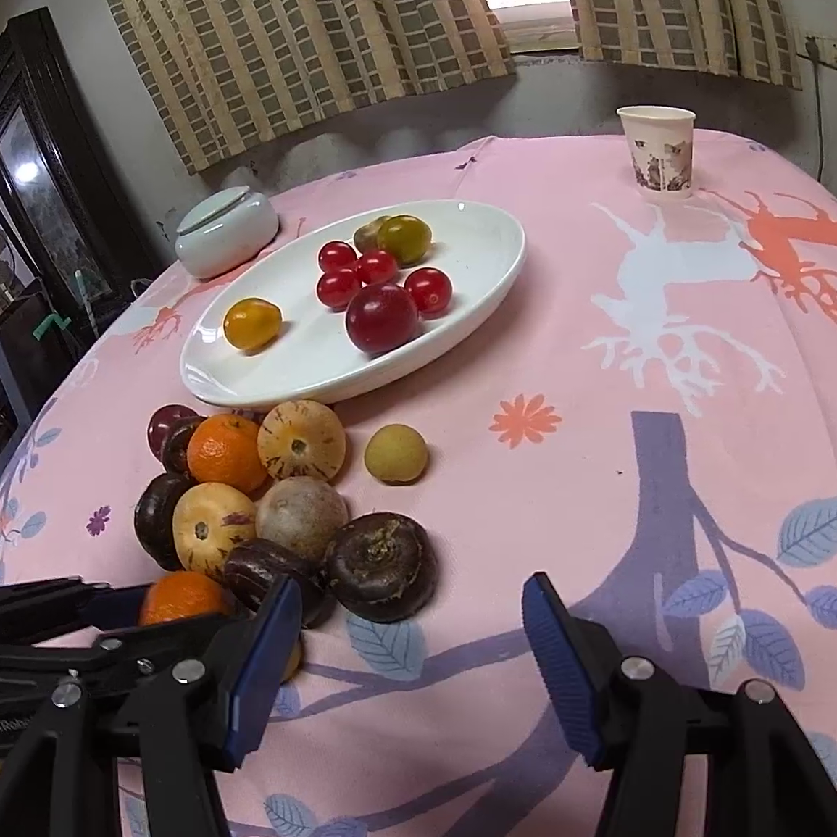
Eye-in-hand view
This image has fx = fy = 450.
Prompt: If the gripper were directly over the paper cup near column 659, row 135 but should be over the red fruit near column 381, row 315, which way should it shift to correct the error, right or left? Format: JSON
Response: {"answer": "left"}

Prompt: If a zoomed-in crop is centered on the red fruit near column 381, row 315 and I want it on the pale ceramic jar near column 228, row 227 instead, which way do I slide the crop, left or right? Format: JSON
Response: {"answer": "left"}

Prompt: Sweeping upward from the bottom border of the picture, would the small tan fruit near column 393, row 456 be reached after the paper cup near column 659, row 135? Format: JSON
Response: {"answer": "no"}

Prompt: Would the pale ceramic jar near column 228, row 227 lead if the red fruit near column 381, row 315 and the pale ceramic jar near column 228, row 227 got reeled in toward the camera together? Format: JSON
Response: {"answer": "no"}

